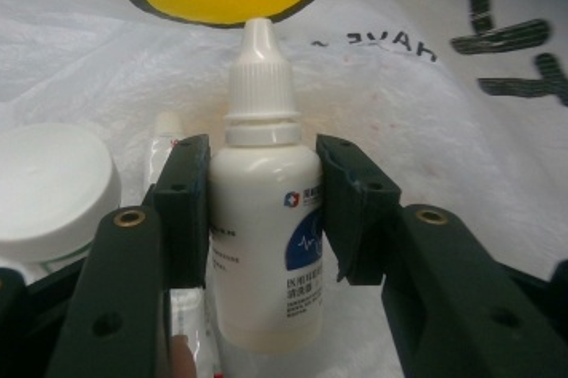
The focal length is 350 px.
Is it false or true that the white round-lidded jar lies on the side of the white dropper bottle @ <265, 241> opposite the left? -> false
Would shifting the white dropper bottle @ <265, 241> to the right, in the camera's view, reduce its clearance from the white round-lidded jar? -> no
